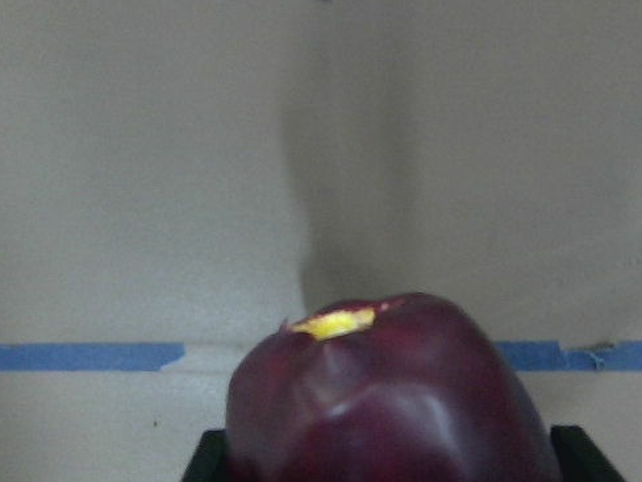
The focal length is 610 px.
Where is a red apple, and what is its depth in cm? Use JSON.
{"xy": [384, 427], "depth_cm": 12.5}
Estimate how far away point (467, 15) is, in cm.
14.7
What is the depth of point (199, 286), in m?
0.178
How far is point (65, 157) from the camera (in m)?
0.170
